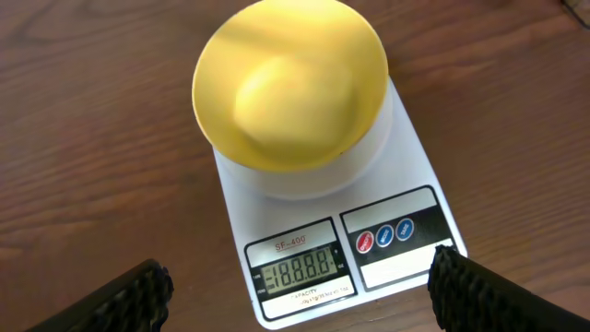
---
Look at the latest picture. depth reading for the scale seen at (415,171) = 21cm
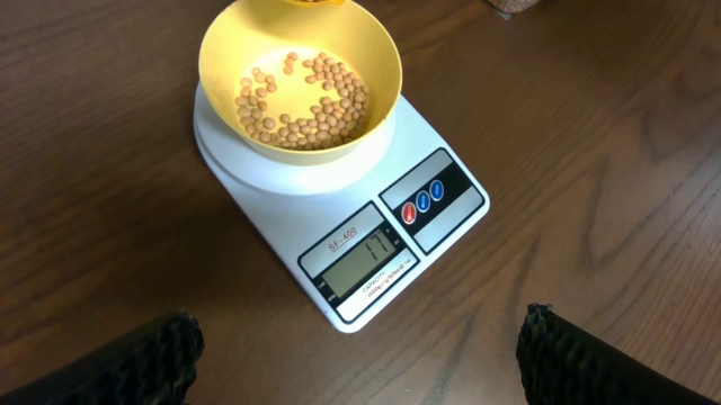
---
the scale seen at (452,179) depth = 28cm
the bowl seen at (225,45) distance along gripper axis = 18cm
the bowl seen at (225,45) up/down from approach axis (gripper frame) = 6cm up
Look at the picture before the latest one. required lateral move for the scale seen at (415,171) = right
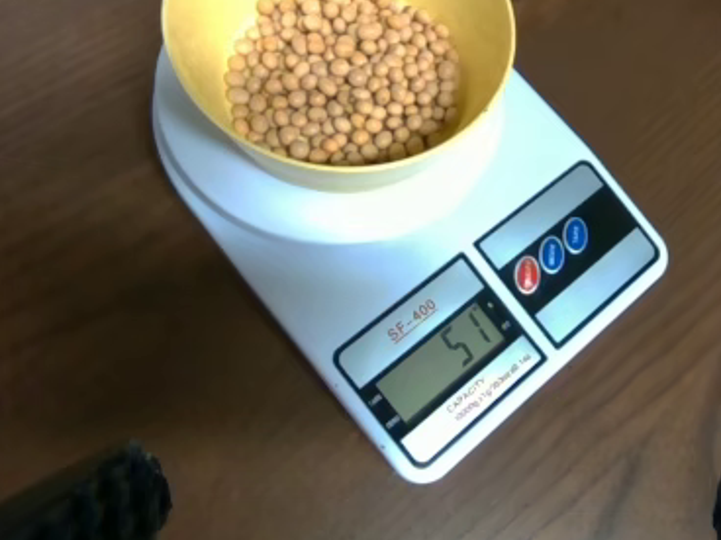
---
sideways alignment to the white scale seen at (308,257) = 5cm left
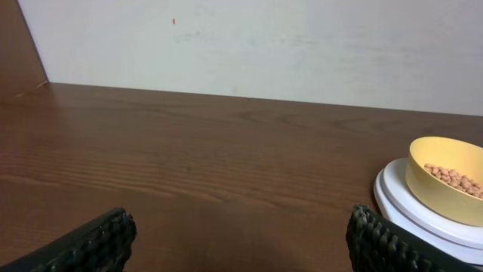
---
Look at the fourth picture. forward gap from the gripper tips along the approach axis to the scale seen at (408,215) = 14cm
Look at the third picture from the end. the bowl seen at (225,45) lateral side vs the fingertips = left
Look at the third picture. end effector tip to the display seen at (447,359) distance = 15cm
